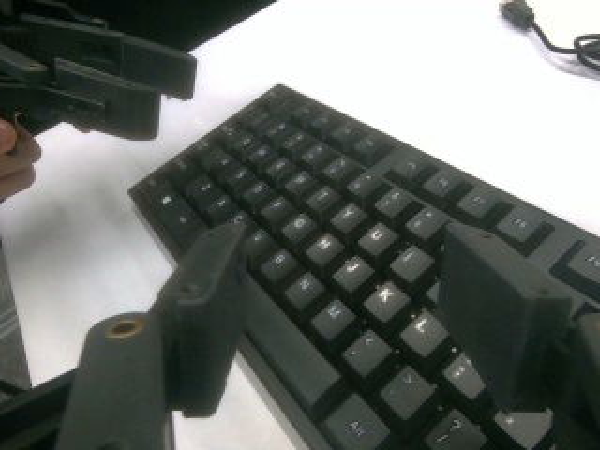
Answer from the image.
Question: Guess how far the spot at pixel (29,210) is from the lens.
Answer: 11.9 in or so.

Question: camera to the spot at pixel (154,135) distance pls
Answer: Approximately 7.2 in.

Question: Is the distance from the camera to the spot at pixel (424,252) greater than the distance to the spot at pixel (14,340)?
Answer: No

Question: Tell me how far it is between the spot at pixel (14,340) and the spot at pixel (229,184).
Answer: Close to 45.4 in.

Question: Is the spot at pixel (229,184) more in the foreground than the spot at pixel (120,347)?
Answer: No

Question: At what distance from the camera does the spot at pixel (570,89) appear?
Answer: I'd estimate 9.1 in.

